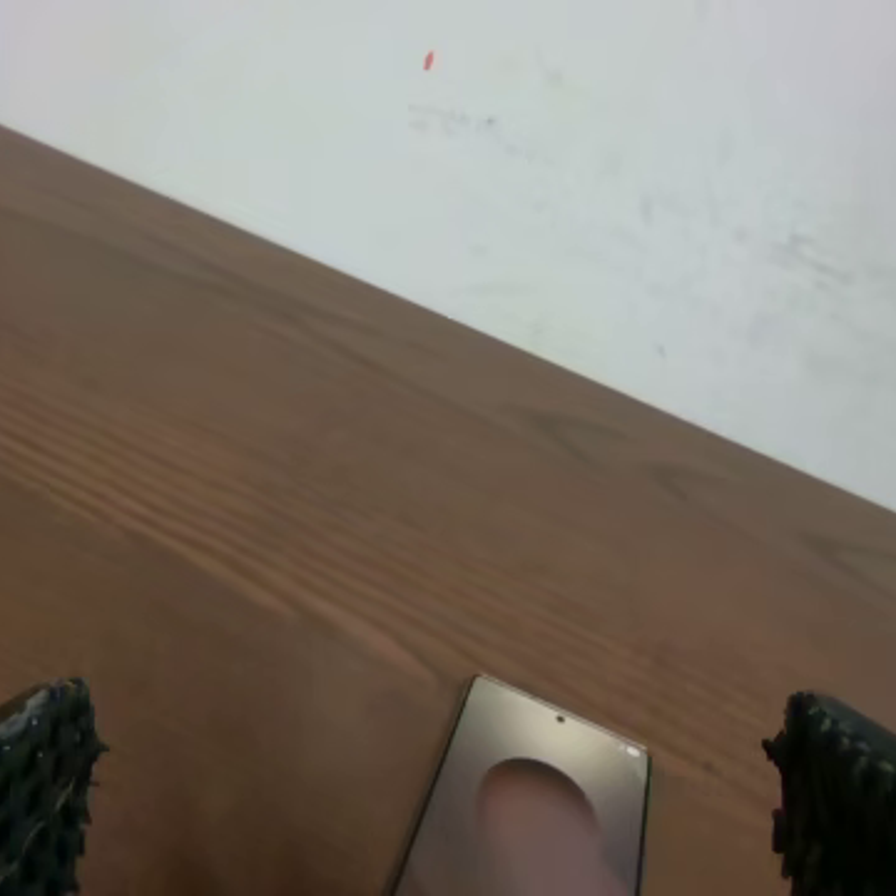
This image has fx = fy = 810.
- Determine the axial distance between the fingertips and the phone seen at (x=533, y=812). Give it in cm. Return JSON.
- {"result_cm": 13.0}
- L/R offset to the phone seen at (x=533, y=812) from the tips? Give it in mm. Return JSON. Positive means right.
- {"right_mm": 29}
